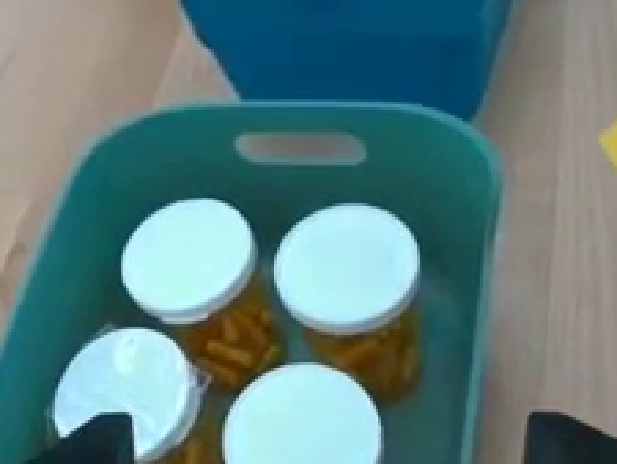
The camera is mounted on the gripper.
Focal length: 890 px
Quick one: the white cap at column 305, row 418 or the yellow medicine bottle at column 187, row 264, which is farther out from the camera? The yellow medicine bottle
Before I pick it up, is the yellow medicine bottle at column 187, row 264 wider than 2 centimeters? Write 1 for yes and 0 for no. 1
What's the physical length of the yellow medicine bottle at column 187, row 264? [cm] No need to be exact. 7 centimeters
